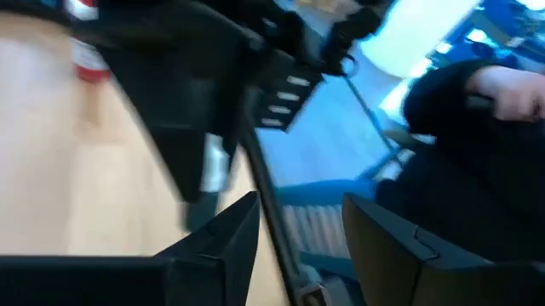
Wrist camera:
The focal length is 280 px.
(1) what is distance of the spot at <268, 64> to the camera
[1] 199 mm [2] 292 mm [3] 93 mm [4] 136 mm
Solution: [4]
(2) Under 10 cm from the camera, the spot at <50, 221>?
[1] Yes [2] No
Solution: [2]
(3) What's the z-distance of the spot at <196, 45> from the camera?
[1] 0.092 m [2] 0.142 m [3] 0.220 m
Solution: [1]
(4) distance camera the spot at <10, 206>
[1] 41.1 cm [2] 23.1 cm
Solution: [2]
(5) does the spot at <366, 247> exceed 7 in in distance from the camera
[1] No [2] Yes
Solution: [1]
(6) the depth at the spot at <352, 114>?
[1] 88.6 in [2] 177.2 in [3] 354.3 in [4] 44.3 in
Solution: [1]
